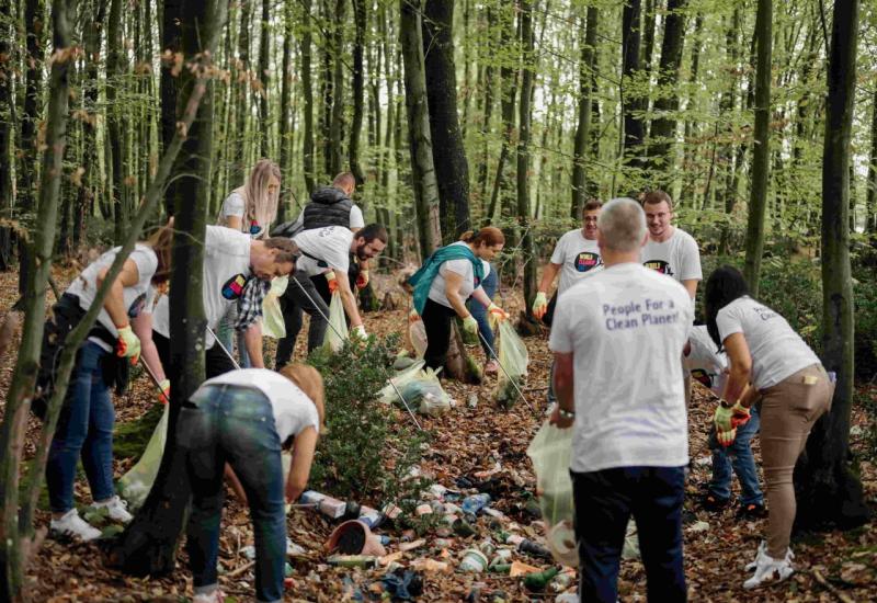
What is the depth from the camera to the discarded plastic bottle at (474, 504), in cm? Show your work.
Edges: (463, 512), (488, 493)
Physical span across the line of sight ≈ 22.0 cm
Span in pixels = √((488 - 463)² + (512 - 493)²) = 31 px
Focal length ≈ 820 px
Depth = focal length × physical span / span in pixels = 820 × 22.0 / 31 = 581.9 cm
